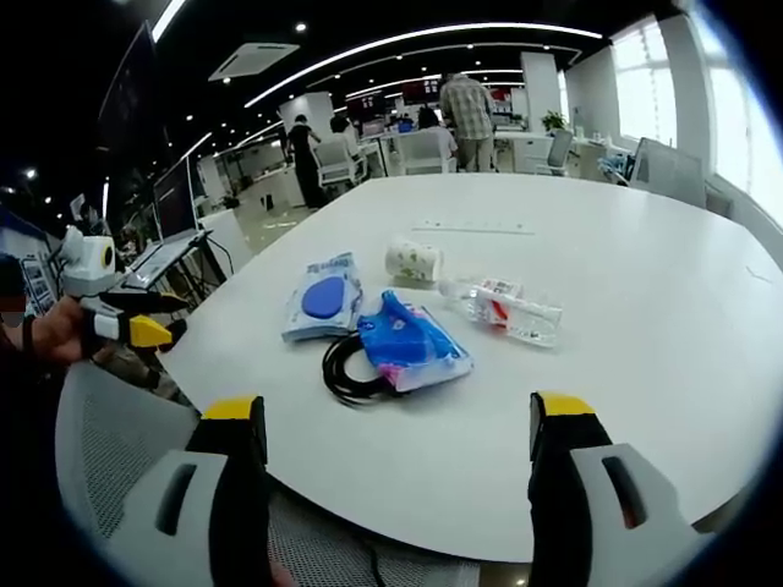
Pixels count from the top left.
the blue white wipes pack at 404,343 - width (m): 0.079
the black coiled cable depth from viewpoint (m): 0.270
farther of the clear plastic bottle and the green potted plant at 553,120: green potted plant
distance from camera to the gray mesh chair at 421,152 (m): 2.367
